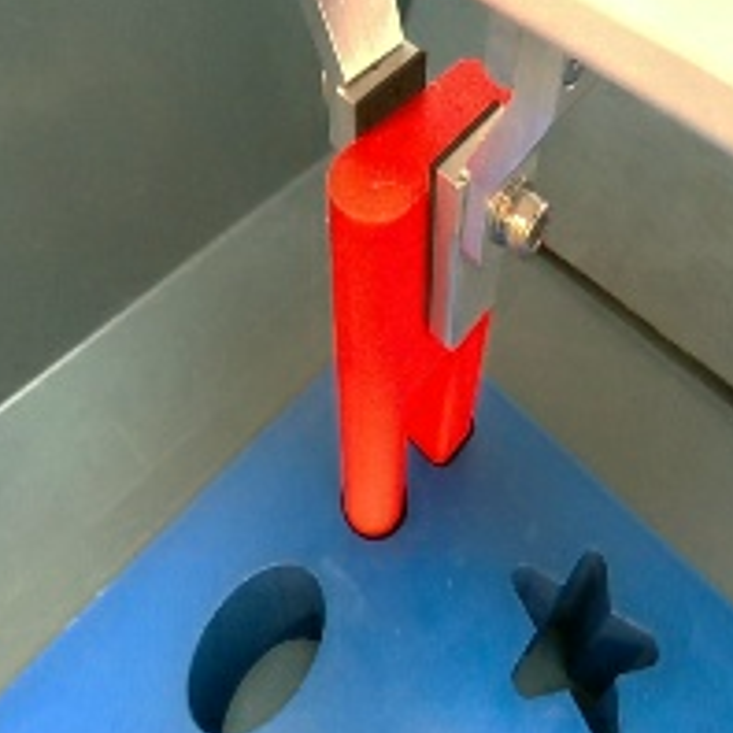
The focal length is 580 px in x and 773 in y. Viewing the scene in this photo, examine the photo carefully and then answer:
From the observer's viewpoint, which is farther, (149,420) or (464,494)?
(149,420)

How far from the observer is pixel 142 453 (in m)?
0.262

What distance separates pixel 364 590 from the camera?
0.180 meters

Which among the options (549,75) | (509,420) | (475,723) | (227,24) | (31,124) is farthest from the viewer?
(227,24)

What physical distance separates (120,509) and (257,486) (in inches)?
3.38

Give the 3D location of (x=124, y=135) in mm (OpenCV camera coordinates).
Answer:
(-115, -82, 280)

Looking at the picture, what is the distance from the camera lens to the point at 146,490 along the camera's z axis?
0.253 meters

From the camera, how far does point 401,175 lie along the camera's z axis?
4.80 inches

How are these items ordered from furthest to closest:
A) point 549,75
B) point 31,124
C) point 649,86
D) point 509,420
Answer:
point 31,124 > point 509,420 > point 549,75 > point 649,86

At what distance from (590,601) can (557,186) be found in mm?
187

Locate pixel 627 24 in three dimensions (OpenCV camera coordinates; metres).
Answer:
(0.030, -0.030, 0.067)

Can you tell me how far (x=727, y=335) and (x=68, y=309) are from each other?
1.052 ft

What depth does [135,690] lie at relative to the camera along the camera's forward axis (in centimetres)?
16.5

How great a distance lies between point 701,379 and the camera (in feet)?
0.926

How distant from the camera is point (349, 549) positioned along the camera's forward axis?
0.612ft

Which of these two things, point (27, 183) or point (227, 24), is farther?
point (227, 24)

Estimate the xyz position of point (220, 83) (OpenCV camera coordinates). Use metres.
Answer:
(-0.076, -0.110, 0.306)

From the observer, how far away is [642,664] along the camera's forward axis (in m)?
0.177

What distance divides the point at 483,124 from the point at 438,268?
0.089 feet

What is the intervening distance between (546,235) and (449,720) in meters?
0.222

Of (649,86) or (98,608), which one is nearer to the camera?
(649,86)

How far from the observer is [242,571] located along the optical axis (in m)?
0.183

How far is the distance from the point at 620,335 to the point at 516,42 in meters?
0.230
